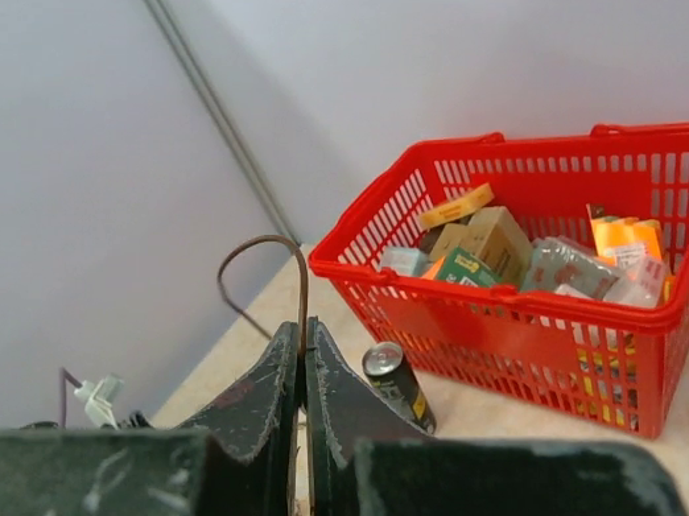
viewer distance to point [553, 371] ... 59.5 cm.
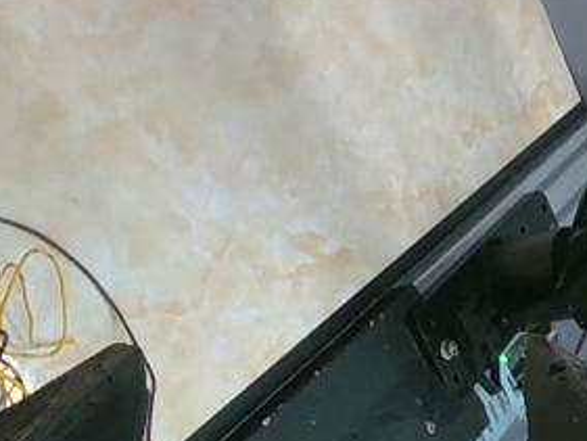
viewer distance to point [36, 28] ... 38.7 cm.
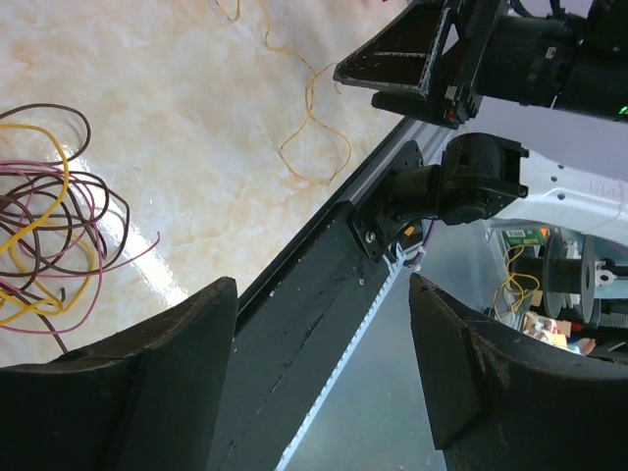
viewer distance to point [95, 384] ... 5.8 cm.
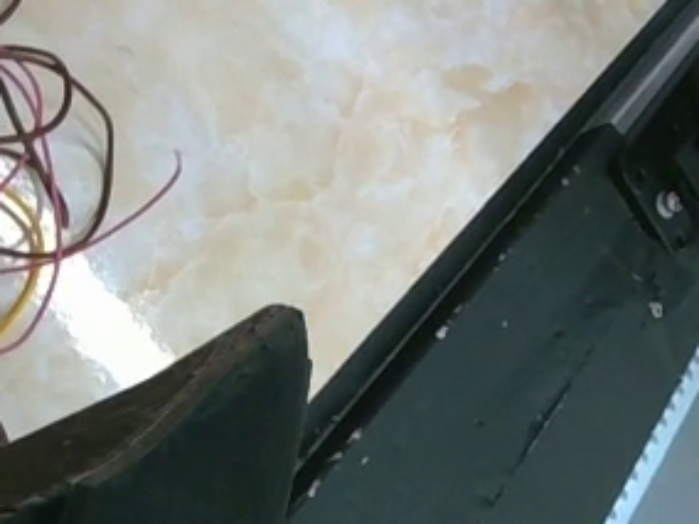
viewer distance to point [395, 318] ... 35.8 cm.
